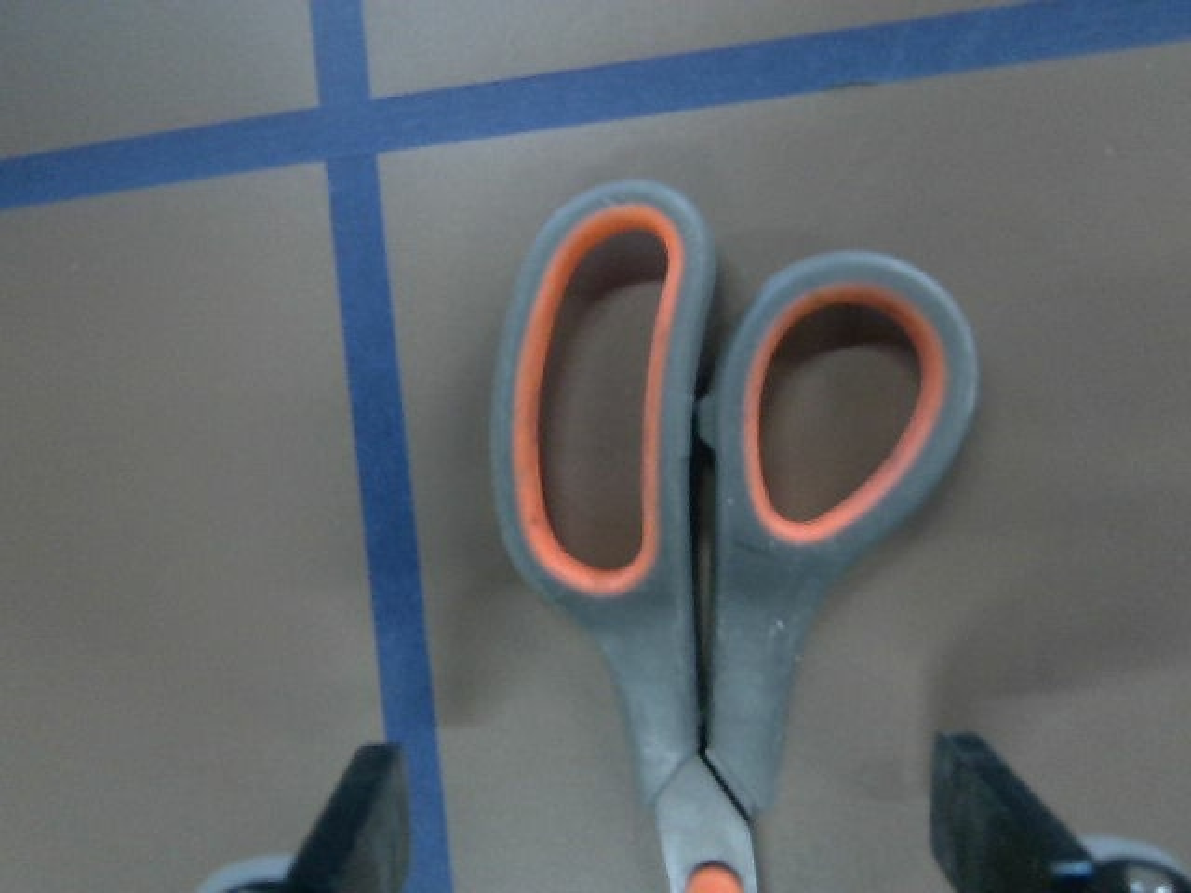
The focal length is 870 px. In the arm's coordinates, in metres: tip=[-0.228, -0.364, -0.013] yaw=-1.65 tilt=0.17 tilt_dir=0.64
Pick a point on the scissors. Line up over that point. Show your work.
Scissors: pixel (674, 642)
Going straight down, the gripper lands at: (663, 760)
Gap right in the image ~ 0.003 m
Gap up in the image ~ 0.025 m
Image right, in the arm's axes = (cos(yaw), sin(yaw)) = (cos(-1.65), sin(-1.65)) = (-0.079, -0.997)
Image up, in the arm's axes = (-sin(yaw), cos(yaw)) = (0.997, -0.079)
Move = gap right * image right + gap up * image up = 0.003 * (-0.079, -0.997) + 0.025 * (0.997, -0.079) = (0.025, -0.005) m
Target = tip + move = (-0.228, -0.364) + (0.025, -0.005) = (-0.203, -0.369) m
Length of the move = sqrt(0.025**2 + (-0.005)**2) = 0.025 m
Lined up already (within 0.02 m)? 0.025 >= 0.02, so no
